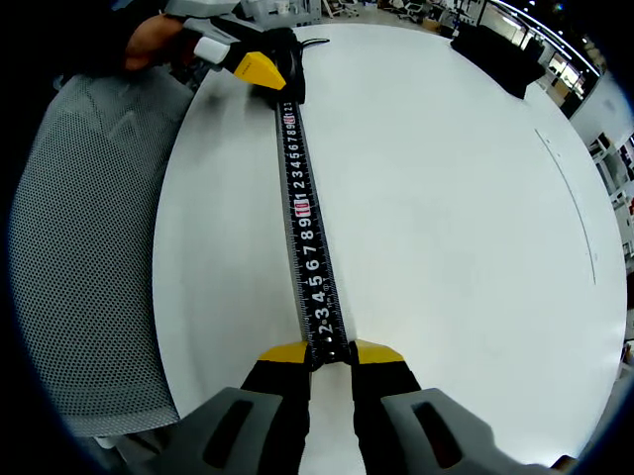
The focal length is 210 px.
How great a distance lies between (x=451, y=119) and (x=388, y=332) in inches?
9.44

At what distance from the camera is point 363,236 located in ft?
0.479

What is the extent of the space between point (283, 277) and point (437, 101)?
272 mm

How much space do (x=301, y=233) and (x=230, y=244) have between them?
6.0 cm

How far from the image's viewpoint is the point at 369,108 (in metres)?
0.186

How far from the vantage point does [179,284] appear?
5.51 inches

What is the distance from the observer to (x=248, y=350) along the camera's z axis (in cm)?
12.5

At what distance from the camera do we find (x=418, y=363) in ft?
0.388

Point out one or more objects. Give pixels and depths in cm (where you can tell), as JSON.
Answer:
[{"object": "blade", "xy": [308, 219], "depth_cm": 13.3}, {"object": "grey mesh chair", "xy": [90, 248]}, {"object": "case", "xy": [282, 54]}]

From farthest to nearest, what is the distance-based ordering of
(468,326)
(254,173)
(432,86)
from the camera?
(432,86), (254,173), (468,326)

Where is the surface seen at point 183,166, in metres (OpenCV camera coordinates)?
(-0.150, -0.081, 0.176)

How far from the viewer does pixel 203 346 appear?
12.6 cm

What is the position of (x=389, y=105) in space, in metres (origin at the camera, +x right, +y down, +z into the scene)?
(0.072, -0.153, 0.188)

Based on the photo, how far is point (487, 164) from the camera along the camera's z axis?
6.46 inches

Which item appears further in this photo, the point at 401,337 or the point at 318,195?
the point at 318,195

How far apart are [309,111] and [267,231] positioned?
136 millimetres

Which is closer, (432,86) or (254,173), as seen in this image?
(254,173)

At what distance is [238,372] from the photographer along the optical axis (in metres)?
0.120
